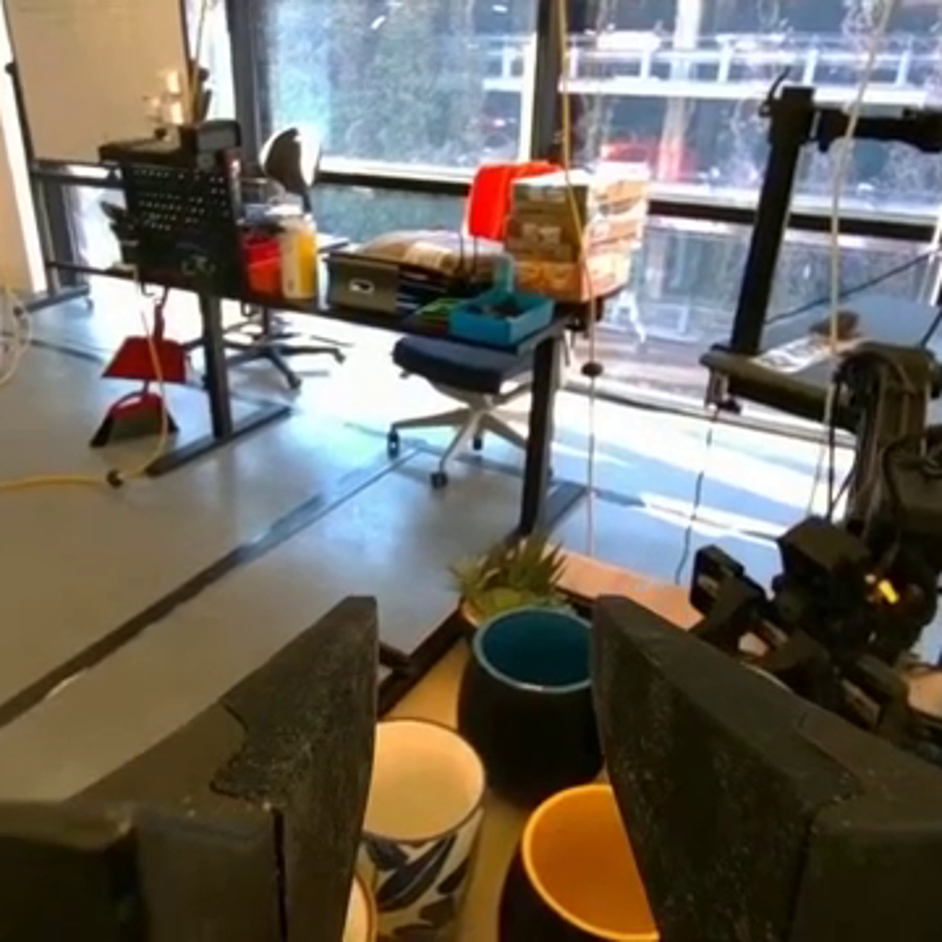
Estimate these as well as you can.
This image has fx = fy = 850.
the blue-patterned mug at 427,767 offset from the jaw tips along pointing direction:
273 mm
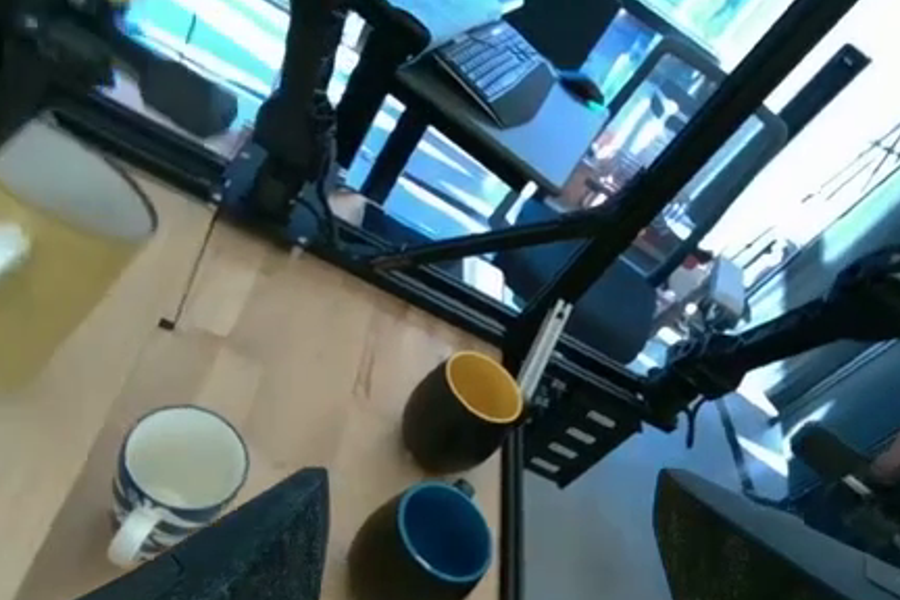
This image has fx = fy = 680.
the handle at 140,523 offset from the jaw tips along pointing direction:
276 mm
